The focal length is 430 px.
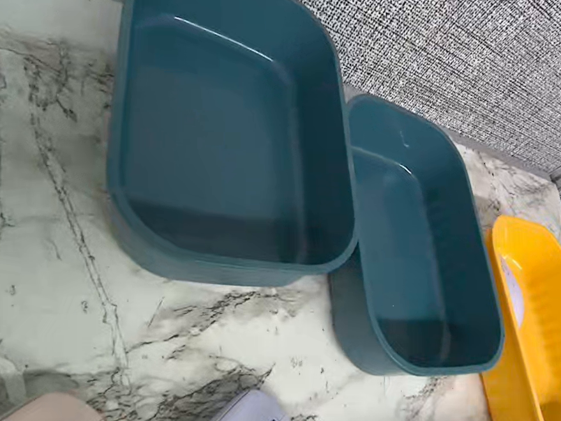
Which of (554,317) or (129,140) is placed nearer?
(129,140)

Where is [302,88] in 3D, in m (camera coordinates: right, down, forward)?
(0.025, -0.105, 0.410)

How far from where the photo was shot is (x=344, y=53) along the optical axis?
48.7 centimetres

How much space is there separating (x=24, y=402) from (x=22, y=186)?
0.118 m

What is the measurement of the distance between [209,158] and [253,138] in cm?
4.7

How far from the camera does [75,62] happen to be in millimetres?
342

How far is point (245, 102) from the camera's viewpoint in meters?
0.394

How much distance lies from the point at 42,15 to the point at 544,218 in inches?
25.21

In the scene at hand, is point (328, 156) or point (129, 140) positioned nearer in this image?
point (129, 140)

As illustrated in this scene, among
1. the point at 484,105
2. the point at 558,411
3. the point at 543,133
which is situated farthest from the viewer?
the point at 543,133

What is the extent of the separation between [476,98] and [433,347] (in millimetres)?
342

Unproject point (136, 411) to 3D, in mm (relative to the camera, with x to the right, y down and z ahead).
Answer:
(-79, 108, 266)

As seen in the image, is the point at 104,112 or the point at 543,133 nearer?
the point at 104,112

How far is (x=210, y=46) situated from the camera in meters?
0.400

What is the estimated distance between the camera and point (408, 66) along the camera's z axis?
1.660 feet

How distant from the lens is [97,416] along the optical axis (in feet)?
0.793

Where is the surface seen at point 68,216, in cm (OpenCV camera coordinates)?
(-12.2, 0.5, 29.6)

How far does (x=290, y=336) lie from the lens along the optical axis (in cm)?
32.6

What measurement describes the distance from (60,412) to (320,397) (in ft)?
0.534

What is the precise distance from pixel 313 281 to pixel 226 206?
0.089m

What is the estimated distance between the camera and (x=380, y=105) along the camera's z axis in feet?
1.302

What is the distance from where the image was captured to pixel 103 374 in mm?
267

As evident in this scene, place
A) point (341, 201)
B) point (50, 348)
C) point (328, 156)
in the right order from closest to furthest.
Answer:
1. point (50, 348)
2. point (341, 201)
3. point (328, 156)
